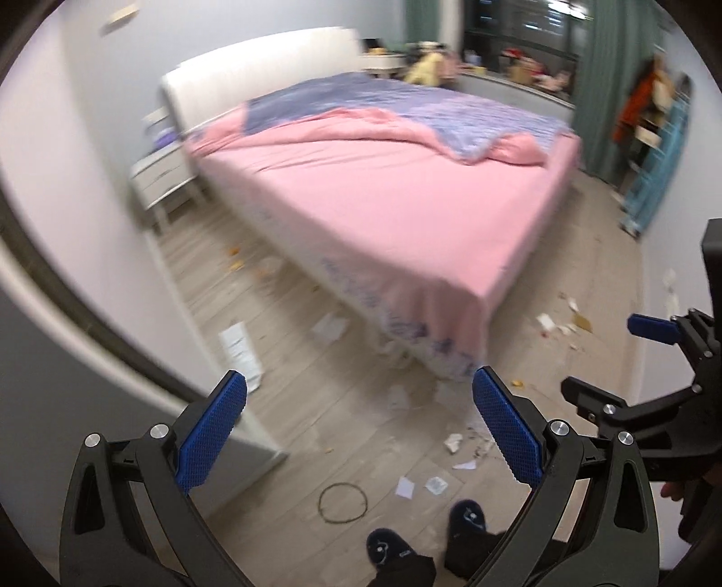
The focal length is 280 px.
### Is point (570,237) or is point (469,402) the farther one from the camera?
Point (570,237).

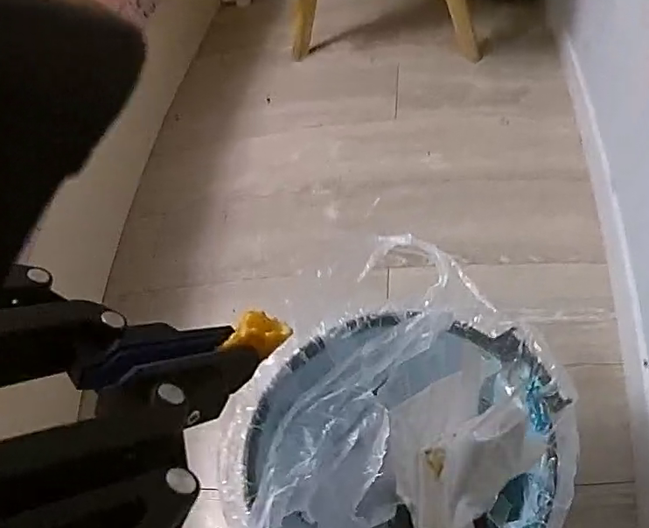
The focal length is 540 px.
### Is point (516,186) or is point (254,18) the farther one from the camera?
Point (254,18).

